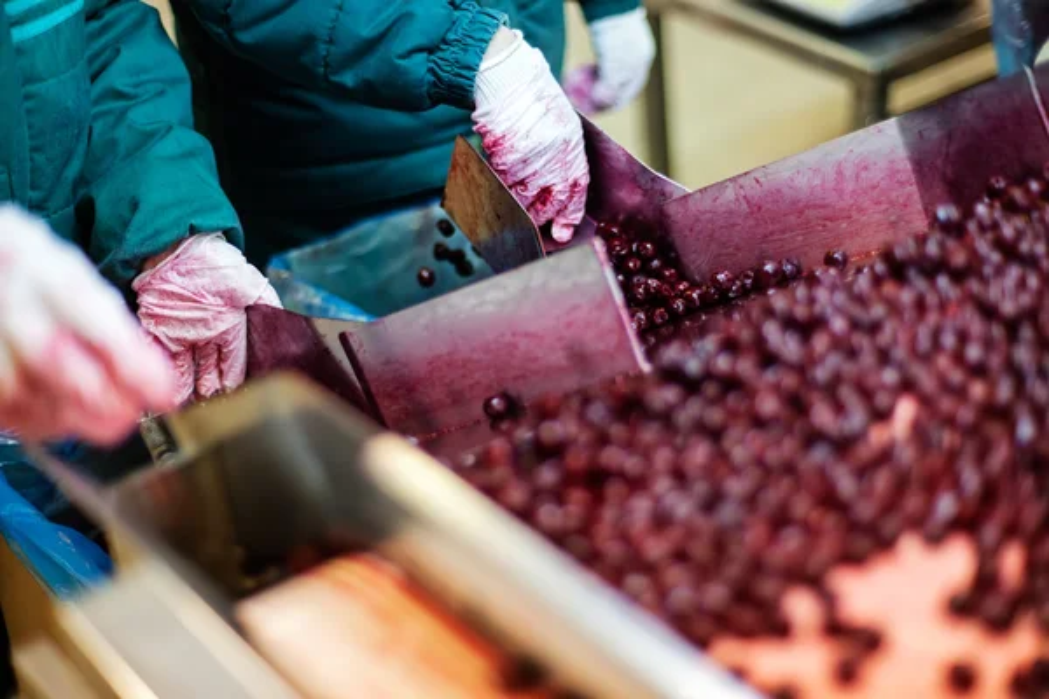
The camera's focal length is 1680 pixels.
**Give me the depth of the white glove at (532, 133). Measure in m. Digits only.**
1.30

